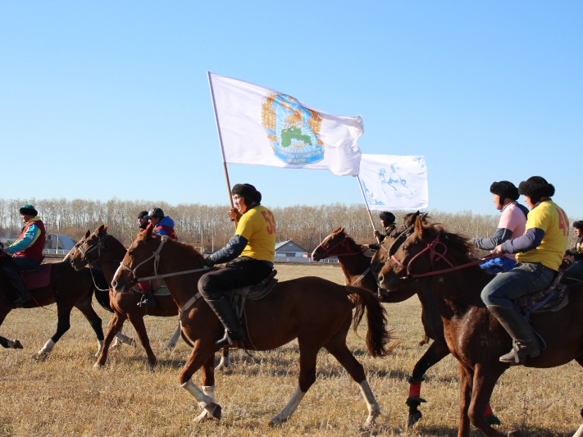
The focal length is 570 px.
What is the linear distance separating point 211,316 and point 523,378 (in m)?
5.56

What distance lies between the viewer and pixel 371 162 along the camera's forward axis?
1487 cm

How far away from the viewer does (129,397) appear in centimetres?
777

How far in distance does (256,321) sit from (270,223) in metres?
1.23

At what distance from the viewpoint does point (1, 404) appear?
7.07m

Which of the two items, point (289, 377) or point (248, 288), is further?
point (289, 377)

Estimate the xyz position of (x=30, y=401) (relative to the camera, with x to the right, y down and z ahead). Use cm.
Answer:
(-336, 236, 733)

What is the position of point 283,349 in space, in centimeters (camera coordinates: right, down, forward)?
(-18, 285, 1231)

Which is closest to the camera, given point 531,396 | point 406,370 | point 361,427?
point 361,427

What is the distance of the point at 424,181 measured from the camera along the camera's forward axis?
1526 cm

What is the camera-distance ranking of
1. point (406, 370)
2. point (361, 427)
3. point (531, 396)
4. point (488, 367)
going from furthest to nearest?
point (406, 370) > point (531, 396) > point (361, 427) > point (488, 367)

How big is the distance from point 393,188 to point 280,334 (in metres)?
8.48

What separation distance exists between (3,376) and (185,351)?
3669mm

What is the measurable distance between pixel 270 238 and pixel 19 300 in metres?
6.58

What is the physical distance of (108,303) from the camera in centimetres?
1188

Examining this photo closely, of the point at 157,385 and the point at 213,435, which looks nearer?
the point at 213,435

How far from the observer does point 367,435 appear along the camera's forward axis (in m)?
6.55

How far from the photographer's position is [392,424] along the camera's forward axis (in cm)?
692

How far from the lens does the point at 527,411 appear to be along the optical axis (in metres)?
7.54

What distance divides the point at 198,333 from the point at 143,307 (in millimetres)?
3622

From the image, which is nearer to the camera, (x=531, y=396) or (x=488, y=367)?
(x=488, y=367)

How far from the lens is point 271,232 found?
711cm

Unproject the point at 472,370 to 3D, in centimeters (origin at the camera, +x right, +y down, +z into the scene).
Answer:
(195, 164, 608)
